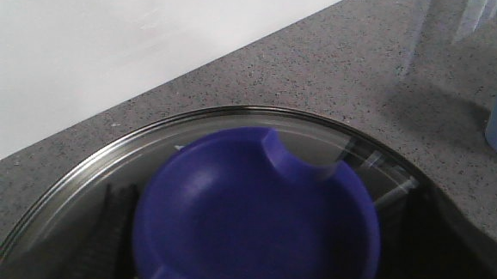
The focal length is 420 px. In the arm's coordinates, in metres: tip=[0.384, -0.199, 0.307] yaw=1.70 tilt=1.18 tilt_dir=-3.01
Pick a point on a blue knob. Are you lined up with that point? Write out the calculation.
Blue knob: at (258, 224)
Where the gripper would land if lowered vertically: (274, 216)
Offset right in the image: about -0.004 m
Offset up in the image: about -0.002 m
Image right, in the arm's axes = (cos(yaw), sin(yaw)) = (cos(1.70), sin(1.70)) = (-0.129, 0.992)
Image up, in the arm's axes = (-sin(yaw), cos(yaw)) = (-0.992, -0.129)
Move = offset right * image right + offset up * image up = -0.004 * (-0.129, 0.992) + (-0.002) * (-0.992, -0.129) = (0.003, -0.004) m
Goal = tip + move = (0.384, -0.199) + (0.003, -0.004) = (0.387, -0.203) m
Length of the move = sqrt(0.003^2 + (-0.004)^2) = 0.005 m
Lined up (within 0.02 m)? 0.005 < 0.02, so yes
